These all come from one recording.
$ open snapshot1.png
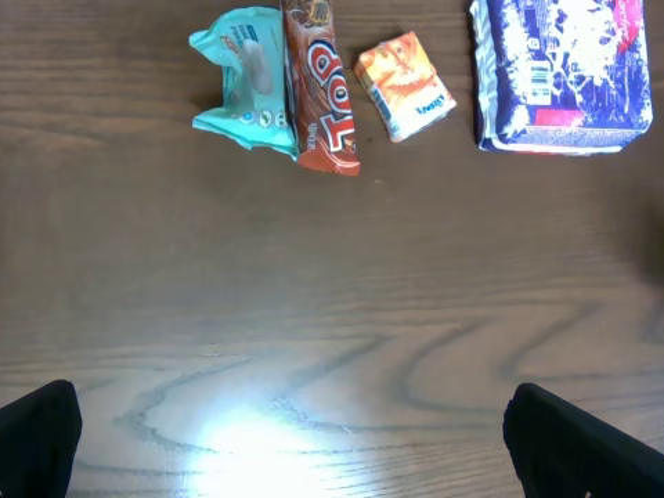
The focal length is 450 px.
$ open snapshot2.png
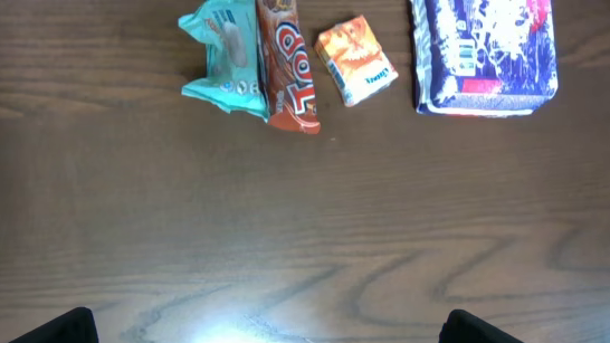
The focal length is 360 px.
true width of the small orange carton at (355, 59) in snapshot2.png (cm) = 5.4
